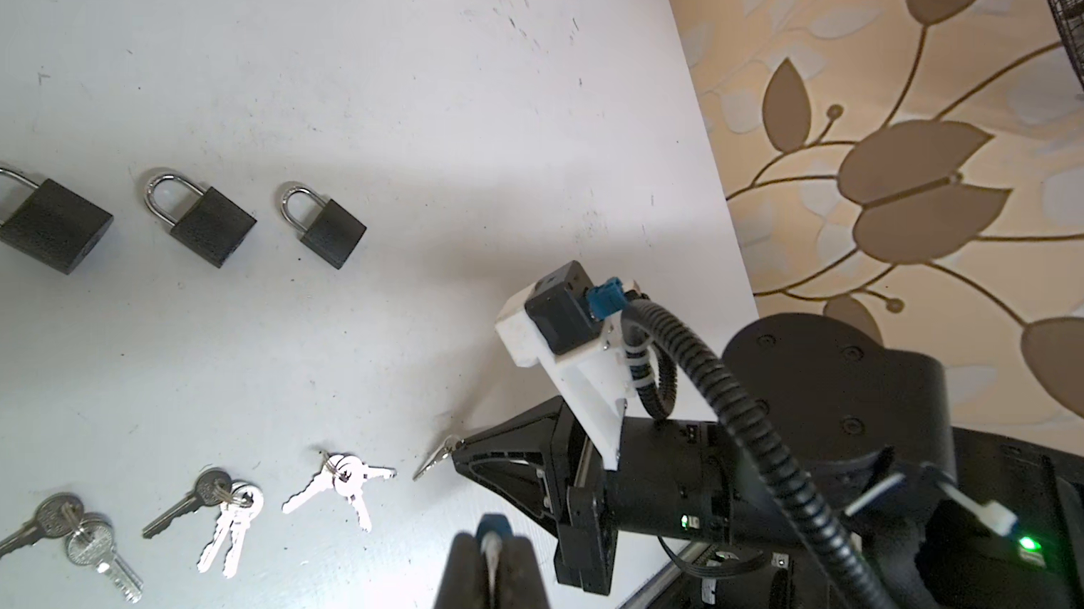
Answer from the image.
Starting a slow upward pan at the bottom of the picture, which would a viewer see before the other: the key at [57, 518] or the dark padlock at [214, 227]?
the key

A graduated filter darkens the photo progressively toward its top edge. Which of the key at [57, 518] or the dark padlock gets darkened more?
the dark padlock

